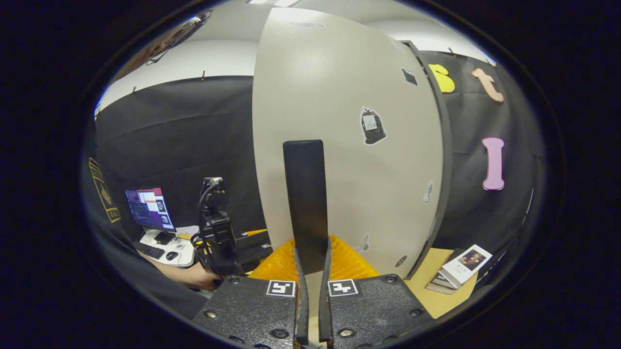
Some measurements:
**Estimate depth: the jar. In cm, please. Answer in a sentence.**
I don't see the jar anywhere in the frame.

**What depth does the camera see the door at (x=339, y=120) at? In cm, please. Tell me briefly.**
Maybe 13.8 centimeters.

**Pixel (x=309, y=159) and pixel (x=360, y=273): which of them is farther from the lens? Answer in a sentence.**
It would be pixel (x=309, y=159).

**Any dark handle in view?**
yes

